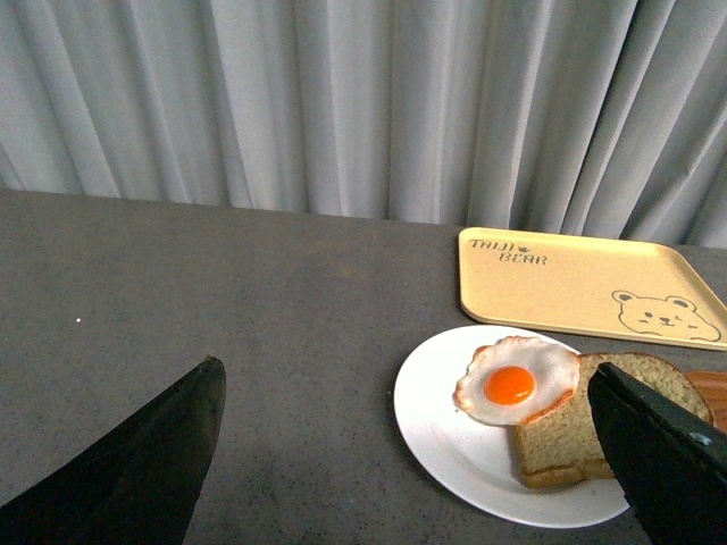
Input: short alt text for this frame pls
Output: Fried egg and bread on a plate
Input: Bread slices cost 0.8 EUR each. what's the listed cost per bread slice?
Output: Each slice is listed at 0.8 EUR.
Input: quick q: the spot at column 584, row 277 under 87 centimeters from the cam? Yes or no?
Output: yes
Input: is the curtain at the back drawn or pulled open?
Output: It's drawn closed across the back.
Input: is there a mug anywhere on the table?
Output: No, no mug
